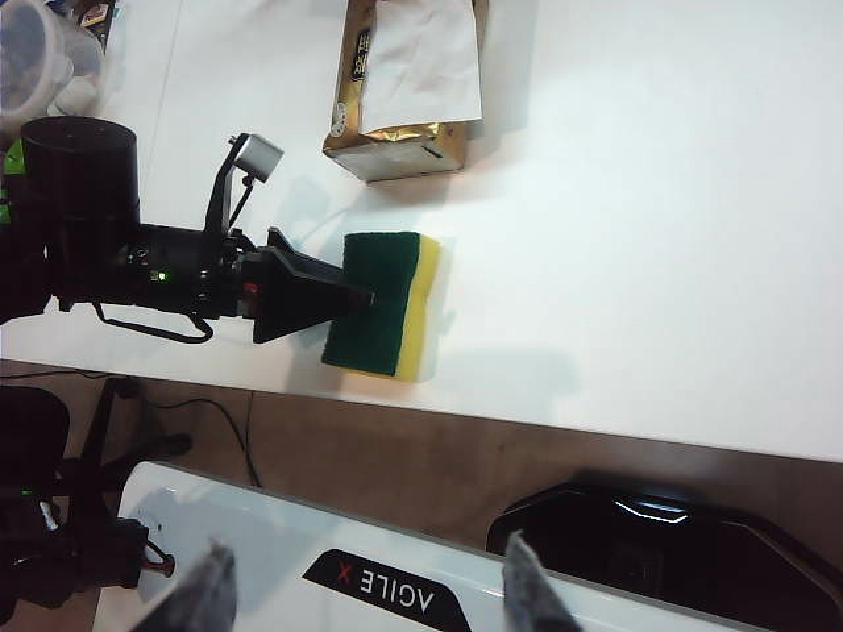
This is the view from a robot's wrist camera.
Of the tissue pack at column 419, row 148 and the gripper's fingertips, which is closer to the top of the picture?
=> the tissue pack at column 419, row 148
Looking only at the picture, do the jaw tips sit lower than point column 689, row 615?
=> no
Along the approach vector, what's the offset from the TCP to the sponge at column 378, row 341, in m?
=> roughly 0.283 m
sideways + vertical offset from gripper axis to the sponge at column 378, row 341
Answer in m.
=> left by 0.032 m and down by 0.153 m
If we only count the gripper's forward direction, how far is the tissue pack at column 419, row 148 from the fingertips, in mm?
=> roughly 352 mm
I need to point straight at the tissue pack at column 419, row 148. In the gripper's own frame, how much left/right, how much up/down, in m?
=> left by 0.005 m and down by 0.037 m
